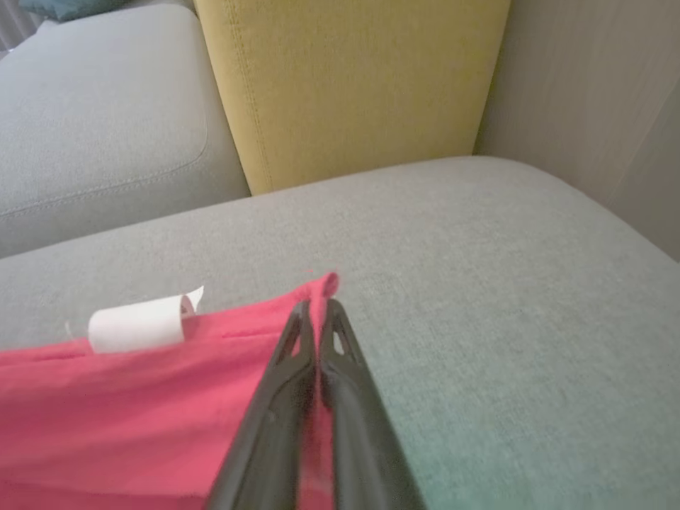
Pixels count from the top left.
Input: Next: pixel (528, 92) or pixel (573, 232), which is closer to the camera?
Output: Pretty sure it's pixel (573, 232).
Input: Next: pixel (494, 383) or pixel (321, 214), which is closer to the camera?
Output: Pretty sure it's pixel (494, 383).
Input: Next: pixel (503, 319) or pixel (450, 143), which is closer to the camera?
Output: Pretty sure it's pixel (503, 319).
